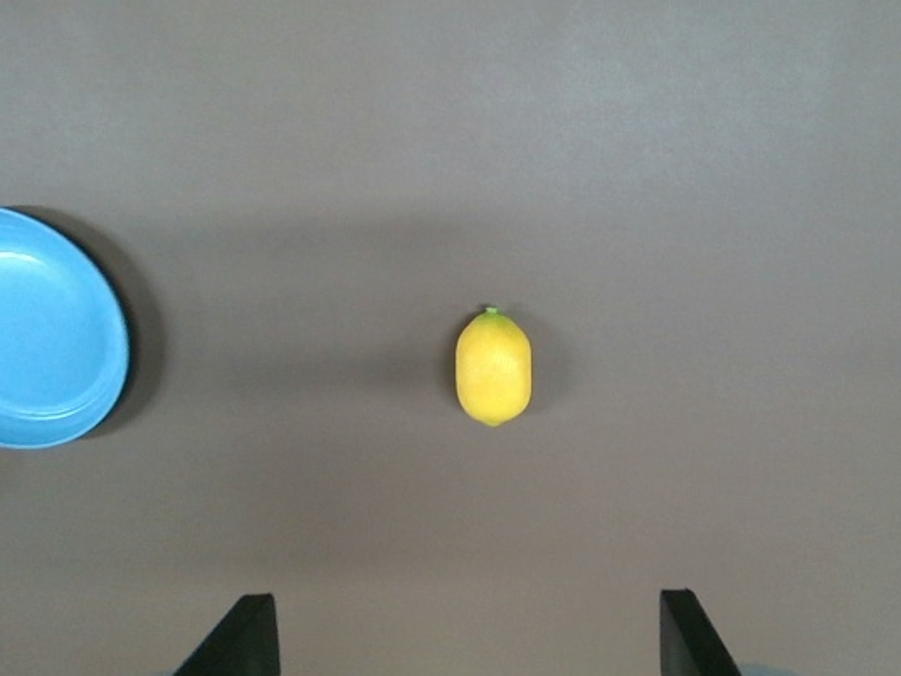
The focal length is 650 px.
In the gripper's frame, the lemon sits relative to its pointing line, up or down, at 36 millimeters up.
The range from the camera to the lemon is 489 millimeters.
